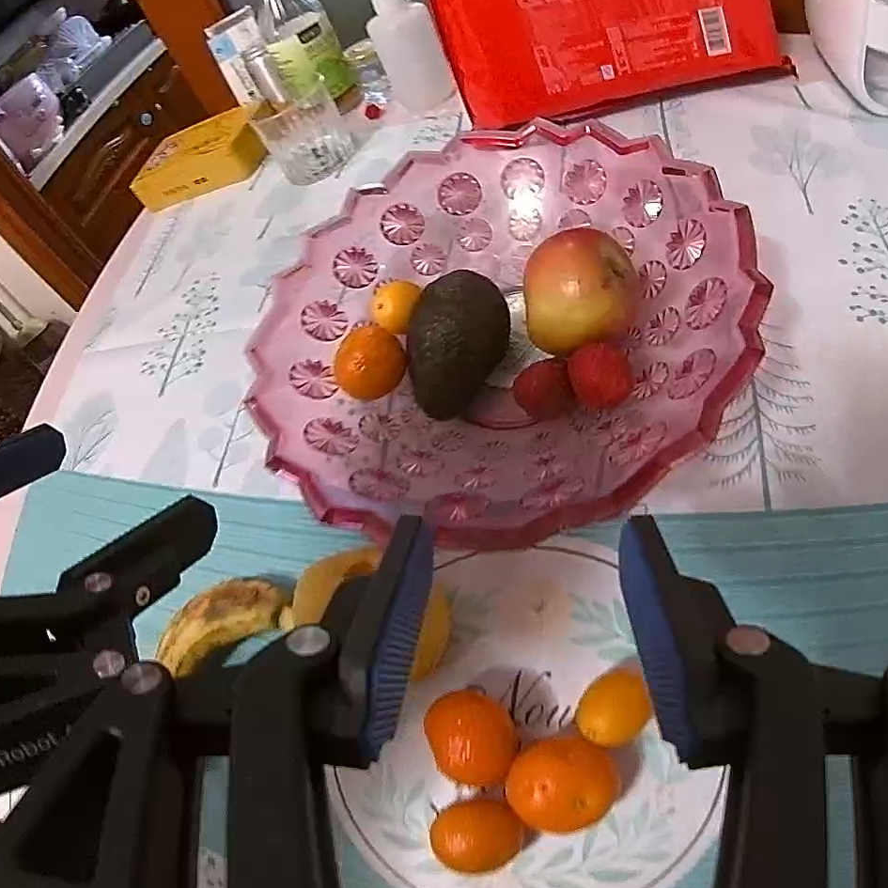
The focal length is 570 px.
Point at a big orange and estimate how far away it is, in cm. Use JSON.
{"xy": [561, 784], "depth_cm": 18.1}
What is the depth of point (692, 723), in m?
0.065
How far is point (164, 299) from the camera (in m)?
0.473
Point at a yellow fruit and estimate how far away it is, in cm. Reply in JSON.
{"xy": [614, 707], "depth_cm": 20.1}
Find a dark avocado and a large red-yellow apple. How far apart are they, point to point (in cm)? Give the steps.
Dark avocado: pixel (462, 325), depth ≈ 29.5 cm
Large red-yellow apple: pixel (577, 279), depth ≈ 27.7 cm
Gap across the image ≈ 6.2 cm
Depth gap = 29.5 - 27.7 = 1.8 cm
Total distance = √(gap across the image² + depth gap²) = √(6.2² + 1.8²) = 6.5 cm
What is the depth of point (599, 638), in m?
0.245
